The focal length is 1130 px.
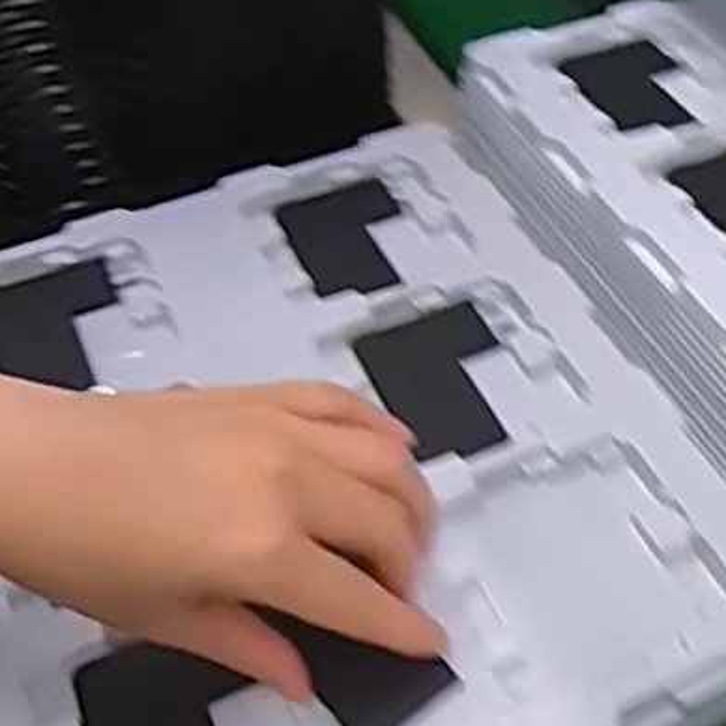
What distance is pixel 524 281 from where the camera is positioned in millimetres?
489

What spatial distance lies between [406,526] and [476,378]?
124 millimetres

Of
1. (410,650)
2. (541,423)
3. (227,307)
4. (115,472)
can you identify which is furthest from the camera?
(227,307)

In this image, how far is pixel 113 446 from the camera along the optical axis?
0.309m

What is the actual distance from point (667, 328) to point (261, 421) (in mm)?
187

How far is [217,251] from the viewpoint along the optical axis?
1.662 ft

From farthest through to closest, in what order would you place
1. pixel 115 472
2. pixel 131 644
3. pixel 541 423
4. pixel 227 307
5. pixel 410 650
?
pixel 227 307 > pixel 541 423 > pixel 131 644 > pixel 410 650 > pixel 115 472

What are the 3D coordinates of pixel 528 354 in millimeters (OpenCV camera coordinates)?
(69, -4, 464)

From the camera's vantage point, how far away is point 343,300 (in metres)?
0.479

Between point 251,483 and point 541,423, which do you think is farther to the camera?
point 541,423

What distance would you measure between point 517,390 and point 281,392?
0.135 meters

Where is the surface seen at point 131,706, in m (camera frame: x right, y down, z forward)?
(-0.074, 0.111, 0.379)

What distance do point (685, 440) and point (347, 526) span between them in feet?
0.512

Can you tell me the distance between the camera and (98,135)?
59.8 centimetres

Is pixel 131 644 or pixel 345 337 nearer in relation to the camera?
pixel 131 644

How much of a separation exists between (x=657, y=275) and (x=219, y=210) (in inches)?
8.08

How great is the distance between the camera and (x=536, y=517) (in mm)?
413

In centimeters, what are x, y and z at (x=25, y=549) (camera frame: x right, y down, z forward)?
(-8.9, 4.9, 31.0)

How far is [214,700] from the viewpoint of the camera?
37.6 centimetres

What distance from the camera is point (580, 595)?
39.4 centimetres

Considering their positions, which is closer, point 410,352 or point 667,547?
point 667,547

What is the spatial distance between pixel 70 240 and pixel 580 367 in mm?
235

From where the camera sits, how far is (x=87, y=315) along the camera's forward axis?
49.7 centimetres
